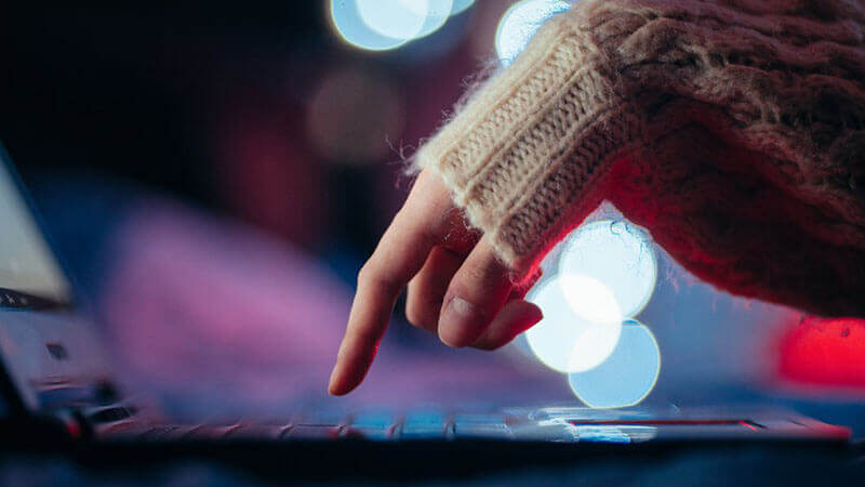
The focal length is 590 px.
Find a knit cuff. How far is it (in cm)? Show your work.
Position in the image: (534, 144)
Edges: (489, 239), (588, 34)
Size in the image = √((588 − 489)² + (239 − 34)²) = 228 px
Physical size ≈ 8.2 cm
Depth = focal length × physical size ÷ size in the image = 590 × 8.2 ÷ 228 = 21.2 cm
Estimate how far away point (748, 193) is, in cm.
25.3
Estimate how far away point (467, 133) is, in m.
0.216
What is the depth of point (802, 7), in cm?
24.1
